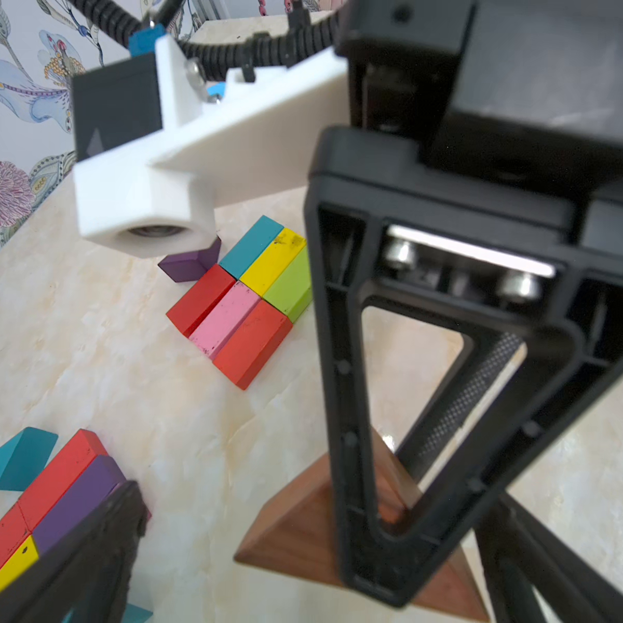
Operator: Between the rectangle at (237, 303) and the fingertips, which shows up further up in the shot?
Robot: the rectangle at (237, 303)
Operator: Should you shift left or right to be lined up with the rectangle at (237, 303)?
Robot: left
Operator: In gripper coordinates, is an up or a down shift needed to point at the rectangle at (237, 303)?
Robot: down
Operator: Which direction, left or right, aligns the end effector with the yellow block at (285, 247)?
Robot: left
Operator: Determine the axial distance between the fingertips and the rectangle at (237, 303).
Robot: about 19.1 cm
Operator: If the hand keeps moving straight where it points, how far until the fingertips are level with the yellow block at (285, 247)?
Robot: about 22.3 cm
